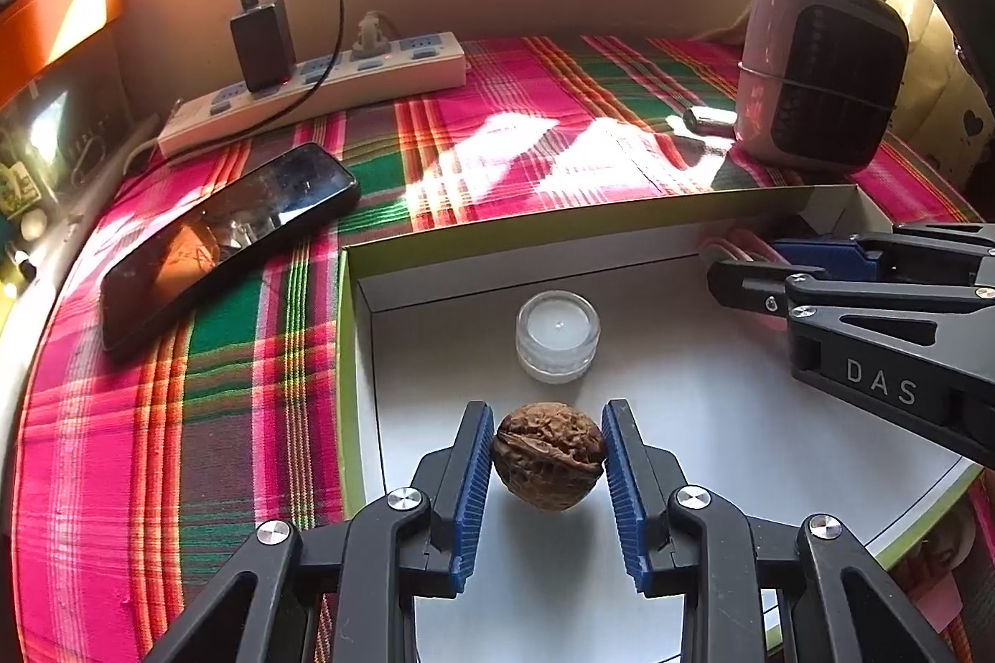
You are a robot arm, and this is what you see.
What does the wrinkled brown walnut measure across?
2.8 cm.
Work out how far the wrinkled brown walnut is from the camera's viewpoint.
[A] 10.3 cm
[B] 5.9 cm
A
